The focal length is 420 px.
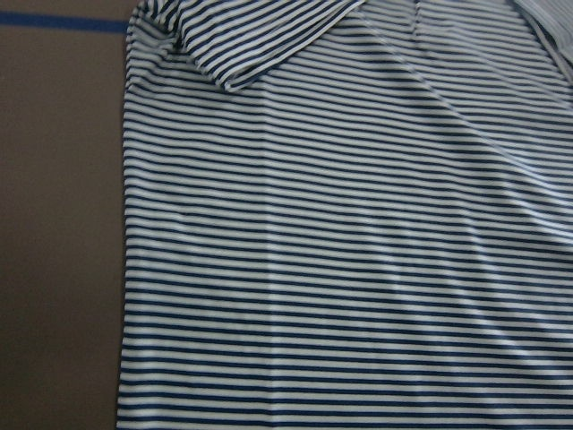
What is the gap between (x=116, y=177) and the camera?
257mm

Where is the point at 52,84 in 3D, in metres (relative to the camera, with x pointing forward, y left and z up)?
(0.262, 0.148, 0.084)

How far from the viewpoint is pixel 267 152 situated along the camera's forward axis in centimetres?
27.9

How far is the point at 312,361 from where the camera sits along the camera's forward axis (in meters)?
0.255

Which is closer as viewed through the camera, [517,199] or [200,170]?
[200,170]

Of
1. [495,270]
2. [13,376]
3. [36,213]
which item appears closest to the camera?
[13,376]

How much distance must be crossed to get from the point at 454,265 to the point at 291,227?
0.120 meters

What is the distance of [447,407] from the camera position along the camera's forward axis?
268 mm

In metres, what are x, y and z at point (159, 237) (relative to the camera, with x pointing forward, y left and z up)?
(0.251, 0.077, -0.012)

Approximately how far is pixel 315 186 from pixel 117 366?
0.531ft

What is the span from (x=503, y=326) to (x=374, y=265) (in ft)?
0.338

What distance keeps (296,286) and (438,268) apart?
10.2cm

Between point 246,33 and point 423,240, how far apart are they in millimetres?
192

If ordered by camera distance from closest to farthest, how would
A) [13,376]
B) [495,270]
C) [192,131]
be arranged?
[13,376] < [192,131] < [495,270]

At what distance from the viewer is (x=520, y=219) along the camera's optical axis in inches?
12.28

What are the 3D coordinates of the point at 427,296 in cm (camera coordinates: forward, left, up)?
(28.2, -9.5, -5.3)

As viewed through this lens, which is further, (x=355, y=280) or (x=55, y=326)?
(x=355, y=280)

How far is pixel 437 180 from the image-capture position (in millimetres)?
305

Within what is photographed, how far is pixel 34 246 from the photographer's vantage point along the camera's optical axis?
0.786 ft

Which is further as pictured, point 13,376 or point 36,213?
point 36,213

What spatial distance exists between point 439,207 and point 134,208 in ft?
0.680

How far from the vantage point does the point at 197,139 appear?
273 millimetres

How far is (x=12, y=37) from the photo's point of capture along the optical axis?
0.263 m
